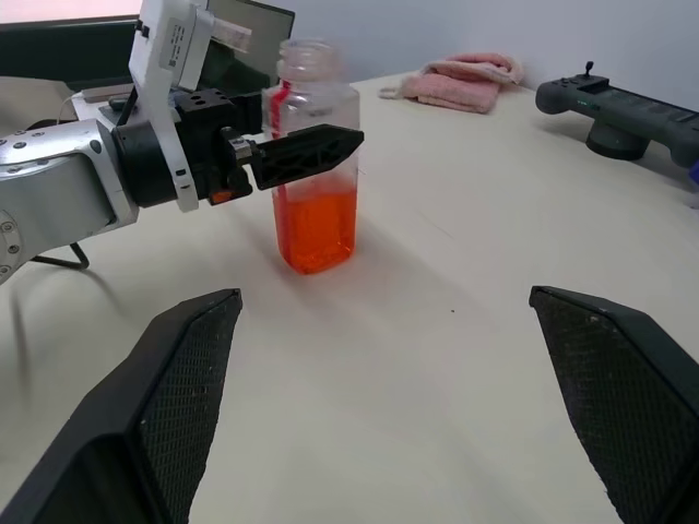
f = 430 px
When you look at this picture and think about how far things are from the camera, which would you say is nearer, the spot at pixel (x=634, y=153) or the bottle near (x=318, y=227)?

bottle near (x=318, y=227)

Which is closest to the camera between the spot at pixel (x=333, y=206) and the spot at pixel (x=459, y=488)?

spot at pixel (x=459, y=488)

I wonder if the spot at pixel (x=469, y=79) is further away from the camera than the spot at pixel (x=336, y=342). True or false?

true

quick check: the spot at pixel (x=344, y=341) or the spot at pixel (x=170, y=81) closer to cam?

spot at pixel (x=170, y=81)

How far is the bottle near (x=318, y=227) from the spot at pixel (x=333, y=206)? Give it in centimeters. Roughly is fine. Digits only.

2

